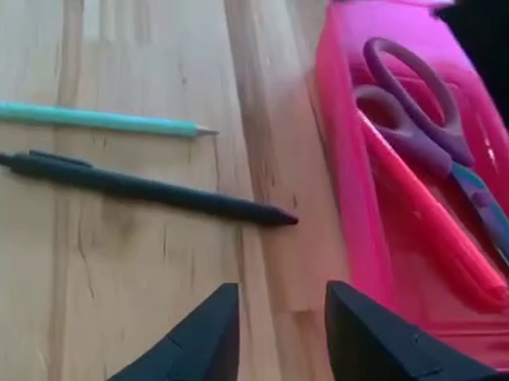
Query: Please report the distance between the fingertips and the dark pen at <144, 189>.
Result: The gap is 10.9 centimetres.
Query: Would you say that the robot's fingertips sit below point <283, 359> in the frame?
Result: No.
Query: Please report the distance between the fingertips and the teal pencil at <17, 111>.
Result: The gap is 17.0 centimetres.
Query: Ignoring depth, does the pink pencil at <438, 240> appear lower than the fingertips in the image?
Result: No.
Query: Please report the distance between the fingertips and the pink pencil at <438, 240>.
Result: The gap is 13.7 centimetres.
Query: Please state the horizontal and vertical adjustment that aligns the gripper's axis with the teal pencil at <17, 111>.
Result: The sideways and vertical offset from the gripper's axis to the teal pencil at <17, 111> is 12.0 centimetres to the left and 3.9 centimetres up.
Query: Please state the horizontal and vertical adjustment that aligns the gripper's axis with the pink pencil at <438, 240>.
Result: Go 9.0 centimetres to the right and 2.4 centimetres down.
